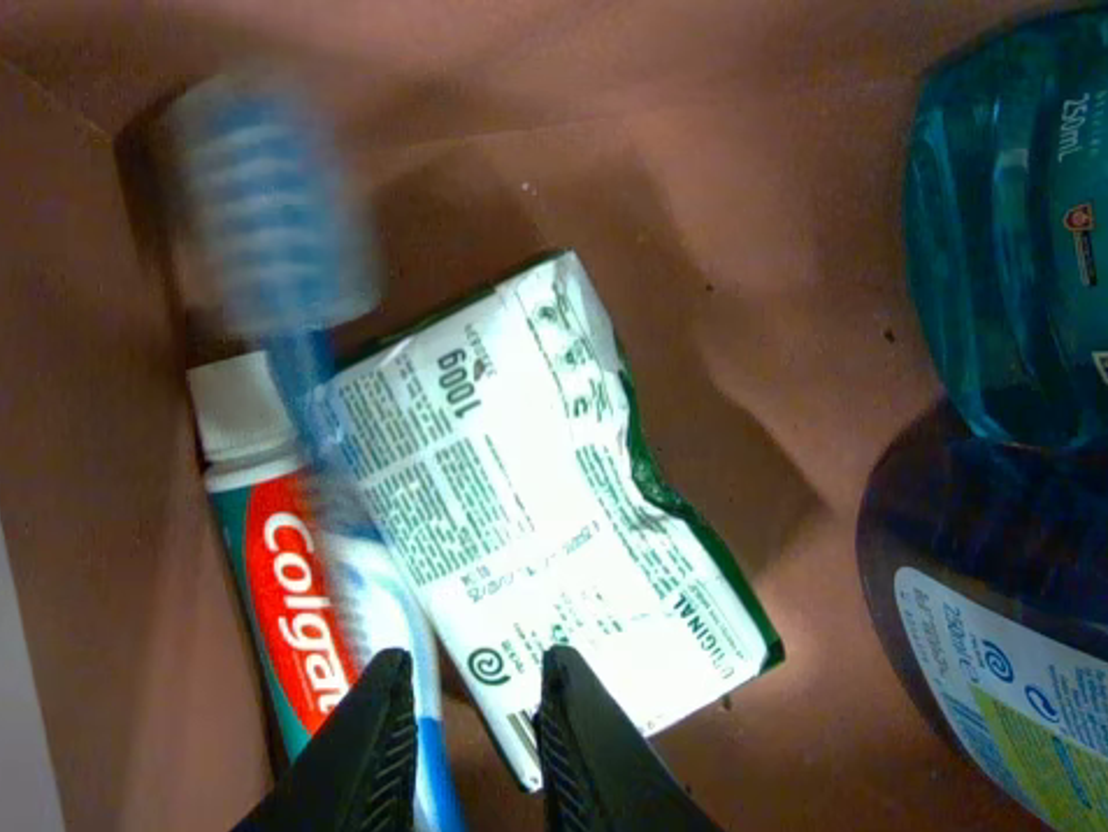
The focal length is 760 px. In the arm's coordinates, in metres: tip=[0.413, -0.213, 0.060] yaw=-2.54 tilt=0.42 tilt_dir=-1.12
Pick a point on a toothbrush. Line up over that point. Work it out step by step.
Toothbrush: at (263, 201)
Going straight down, the gripper lands at: (466, 607)
Error right in the image ≈ -0.033 m
Error up in the image ≈ 0.067 m
Image right, in the arm's axes = (cos(yaw), sin(yaw)) = (cos(-2.54), sin(-2.54)) = (-0.824, -0.566)
Image up, in the arm's axes = (-sin(yaw), cos(yaw)) = (0.566, -0.824)
Move = error right × image right + error up × image up = -0.033 × (-0.824, -0.566) + 0.067 × (0.566, -0.824) = (0.065, -0.037) m
Target = tip + move = (0.413, -0.213) + (0.065, -0.037) = (0.478, -0.250) m
Length of the move = √(0.065² + (-0.037)²) = 0.075 m
Lined up before the move (within 0.02 m)? 0.075 ≥ 0.02, so no
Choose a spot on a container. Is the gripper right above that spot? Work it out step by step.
Container: at (665, 138)
Going straight down, the gripper lands at: (466, 607)
Error right in the image ≈ 0.043 m
Error up in the image ≈ 0.091 m
Image right, in the arm's axes = (cos(yaw), sin(yaw)) = (cos(-2.54), sin(-2.54)) = (-0.824, -0.566)
Image up, in the arm's axes = (-sin(yaw), cos(yaw)) = (0.566, -0.824)
Move = error right × image right + error up × image up = 0.043 × (-0.824, -0.566) + 0.091 × (0.566, -0.824) = (0.016, -0.099) m
Target = tip + move = (0.413, -0.213) + (0.016, -0.099) = (0.429, -0.312) m
Length of the move = √(0.016² + (-0.099)²) = 0.100 m
Lined up (within 0.02 m)? 0.100 ≥ 0.02, so no
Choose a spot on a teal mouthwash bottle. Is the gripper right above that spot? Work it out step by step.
Teal mouthwash bottle: at (1069, 135)
Going straight down, the gripper lands at: (466, 607)
Error right in the image ≈ 0.097 m
Error up in the image ≈ 0.079 m
Image right, in the arm's axes = (cos(yaw), sin(yaw)) = (cos(-2.54), sin(-2.54)) = (-0.824, -0.566)
Image up, in the arm's axes = (-sin(yaw), cos(yaw)) = (0.566, -0.824)
Move = error right × image right + error up × image up = 0.097 × (-0.824, -0.566) + 0.079 × (0.566, -0.824) = (-0.035, -0.120) m
Target = tip + move = (0.413, -0.213) + (-0.035, -0.120) = (0.378, -0.333) m
Length of the move = √((-0.035)² + (-0.120)²) = 0.125 m
Lined up (within 0.02 m)? 0.125 ≥ 0.02, so no
